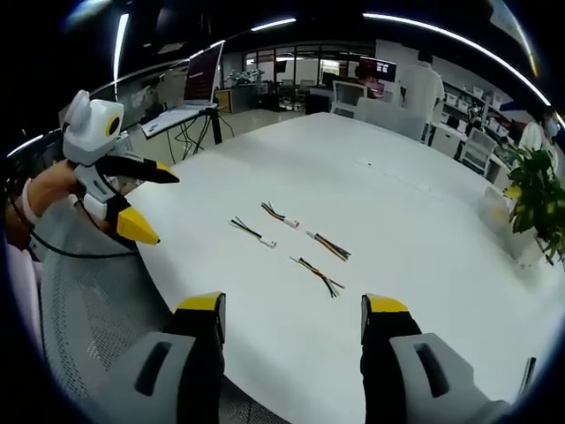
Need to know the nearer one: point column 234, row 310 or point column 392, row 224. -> point column 234, row 310
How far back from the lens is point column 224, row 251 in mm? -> 281
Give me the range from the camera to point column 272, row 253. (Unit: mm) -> 281
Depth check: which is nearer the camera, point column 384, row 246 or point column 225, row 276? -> point column 225, row 276
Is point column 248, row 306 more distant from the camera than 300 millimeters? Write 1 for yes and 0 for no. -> 0
